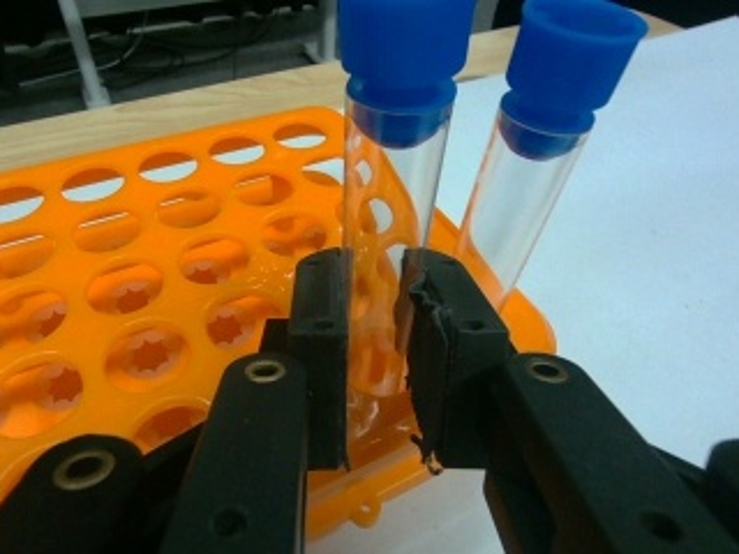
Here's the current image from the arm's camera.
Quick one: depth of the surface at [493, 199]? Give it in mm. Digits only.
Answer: 91
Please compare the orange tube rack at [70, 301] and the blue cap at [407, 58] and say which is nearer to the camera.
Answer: blue cap
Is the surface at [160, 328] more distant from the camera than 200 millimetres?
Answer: no
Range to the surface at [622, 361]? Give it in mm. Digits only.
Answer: 179
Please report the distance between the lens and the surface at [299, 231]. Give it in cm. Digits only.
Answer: 13.8
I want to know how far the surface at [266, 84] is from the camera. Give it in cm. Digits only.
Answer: 33.8
